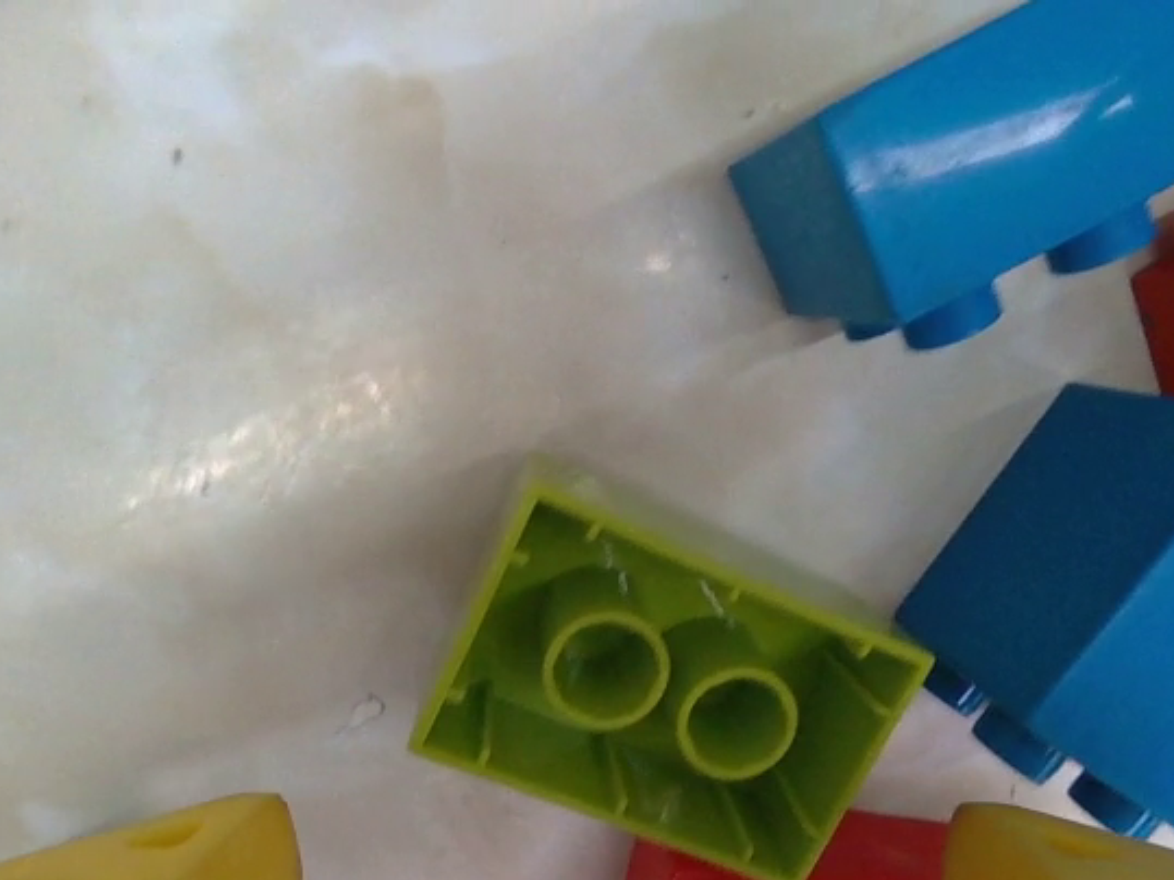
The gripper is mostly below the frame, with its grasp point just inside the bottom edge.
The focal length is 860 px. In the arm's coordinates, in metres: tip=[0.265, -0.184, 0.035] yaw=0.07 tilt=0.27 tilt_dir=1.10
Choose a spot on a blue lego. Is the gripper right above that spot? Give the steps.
Blue lego: pixel (1122, 600)
Going straight down, the gripper lands at: (617, 831)
Error right in the picture ≈ 0.050 m
Error up in the picture ≈ 0.029 m
Picture right, in the arm's axes = (cos(yaw), sin(yaw)) = (cos(0.07), sin(0.07)) = (0.998, 0.070)
Picture up, in the arm's axes = (-sin(yaw), cos(yaw)) = (-0.070, 0.998)
Move = error right × picture right + error up × picture up = 0.050 × (0.998, 0.070) + 0.029 × (-0.070, 0.998) = (0.048, 0.032) m
New position = tip + move = (0.265, -0.184) + (0.048, 0.032) = (0.313, -0.152) m
Distance to move = √(0.048² + 0.032²) = 0.058 m
Lined up (within 0.02 m)? 0.058 ≥ 0.02, so no
